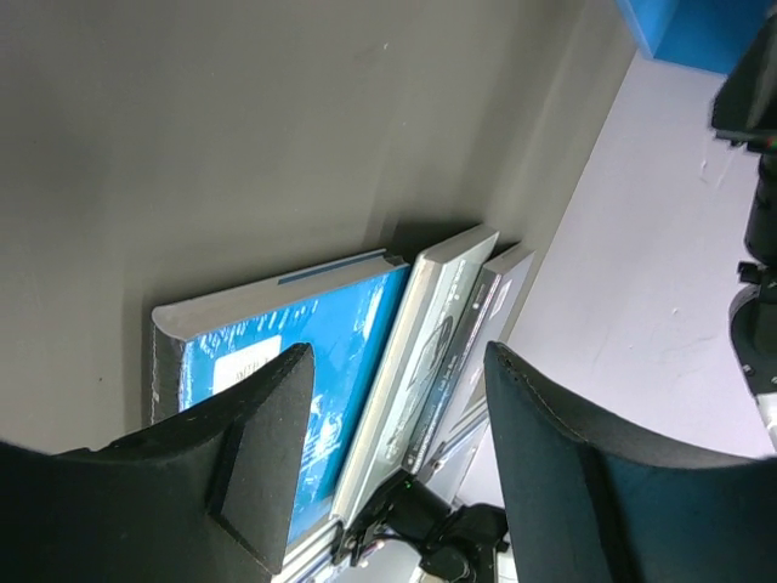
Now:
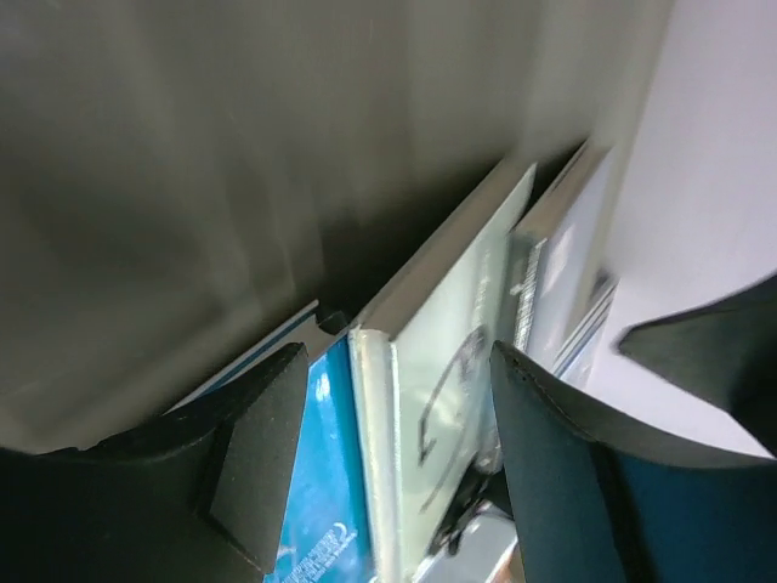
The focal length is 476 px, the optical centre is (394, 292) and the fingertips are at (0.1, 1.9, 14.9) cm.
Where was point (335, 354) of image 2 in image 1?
[395, 276]
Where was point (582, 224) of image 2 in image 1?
[514, 286]
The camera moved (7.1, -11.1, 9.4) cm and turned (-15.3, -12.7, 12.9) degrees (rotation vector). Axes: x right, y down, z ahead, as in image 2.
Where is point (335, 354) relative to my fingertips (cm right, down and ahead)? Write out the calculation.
Same point in image 1: (395, 276)
Lens distortion: small
Corrected for the turn = (395, 276) rotated by (15.3, 12.7, -12.9) degrees = (486, 131)
Shift in y = 131 - 354 = -223 px
Pixels from centre = 131 - 292 = -161 px
Depth = (focal length * move down - pixels from centre * move ahead) / shift = (476 * (-11.1) - (-161) * 9.4) / (-223) = (-5283.6 - (-1513.4)) / (-223) = -3770.2 / (-223) = 16.9 cm
Right of the camera = (x - centre x) * depth / focal length = (335 - 394) * 16.9 / 476 = -2.1 cm
Down from the camera = (y - centre y) * depth / focal length = (354 - 292) * 16.9 / 476 = 2.2 cm
Offset = (right, down, depth) - fingertips = (-2.1, 2.2, 16.9) - (0.1, 1.9, 14.9) = (-2.2, 0.3, 2.0) cm
Between the fingers? maybe
